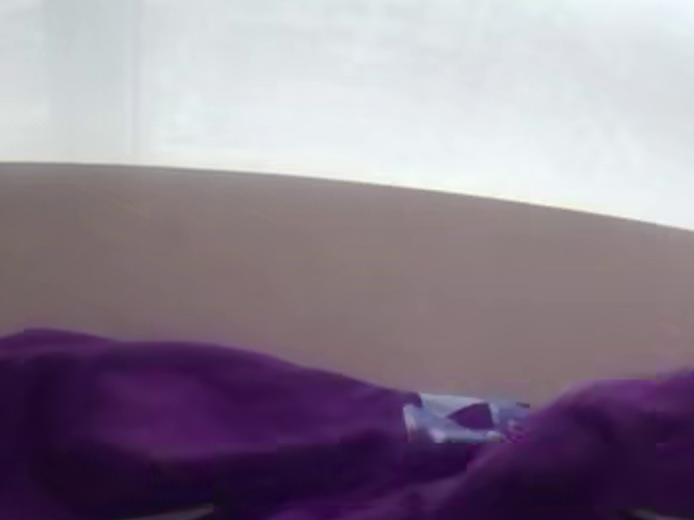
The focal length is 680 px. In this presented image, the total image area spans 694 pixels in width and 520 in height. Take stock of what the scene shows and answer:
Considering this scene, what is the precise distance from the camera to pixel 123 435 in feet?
0.90

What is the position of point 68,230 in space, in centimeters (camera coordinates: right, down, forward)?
(-17.3, -2.2, 40.0)

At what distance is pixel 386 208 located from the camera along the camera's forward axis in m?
0.46

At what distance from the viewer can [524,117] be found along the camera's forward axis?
59.1 centimetres

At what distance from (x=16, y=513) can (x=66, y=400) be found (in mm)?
56

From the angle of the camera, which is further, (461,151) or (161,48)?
(461,151)

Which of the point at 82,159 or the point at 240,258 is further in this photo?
the point at 82,159

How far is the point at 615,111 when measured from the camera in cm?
58.6

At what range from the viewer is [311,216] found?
0.45m

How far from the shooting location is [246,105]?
0.57 metres

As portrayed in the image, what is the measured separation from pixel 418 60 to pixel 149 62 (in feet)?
0.71

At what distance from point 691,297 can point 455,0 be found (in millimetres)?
292

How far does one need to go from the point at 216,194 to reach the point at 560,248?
0.24m

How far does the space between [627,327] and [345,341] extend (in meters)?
0.20

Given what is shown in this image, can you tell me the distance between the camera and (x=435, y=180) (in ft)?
2.10

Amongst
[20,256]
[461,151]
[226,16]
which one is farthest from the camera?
[461,151]

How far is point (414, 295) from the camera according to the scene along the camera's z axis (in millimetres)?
415

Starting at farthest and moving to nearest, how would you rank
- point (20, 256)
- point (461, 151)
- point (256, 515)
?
1. point (461, 151)
2. point (20, 256)
3. point (256, 515)

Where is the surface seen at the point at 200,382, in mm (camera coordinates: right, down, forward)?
(-69, 56, 310)

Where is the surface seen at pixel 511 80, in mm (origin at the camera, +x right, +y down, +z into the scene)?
(137, -157, 562)

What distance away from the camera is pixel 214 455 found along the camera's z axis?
276 millimetres

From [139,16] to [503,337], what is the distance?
0.36m
